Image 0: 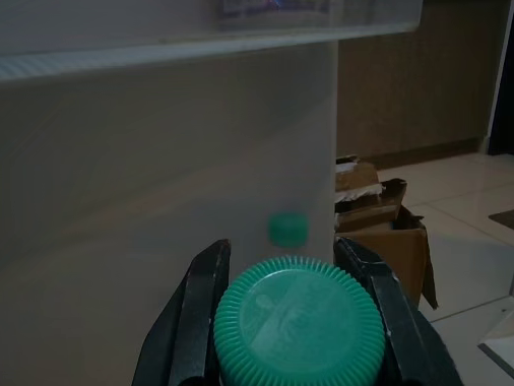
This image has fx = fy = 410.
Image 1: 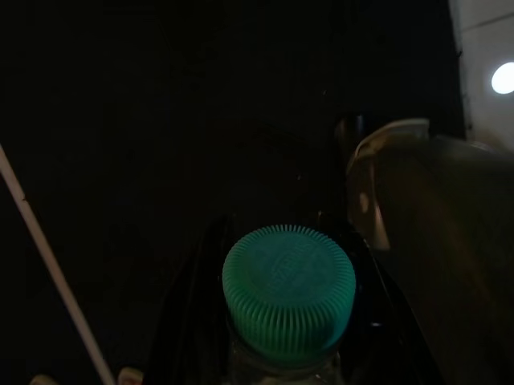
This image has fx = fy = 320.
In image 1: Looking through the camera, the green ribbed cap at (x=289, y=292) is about seven centimetres away.
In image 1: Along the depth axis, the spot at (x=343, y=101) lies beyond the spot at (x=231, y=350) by fifty-one centimetres.
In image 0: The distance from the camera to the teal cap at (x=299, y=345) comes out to six centimetres.
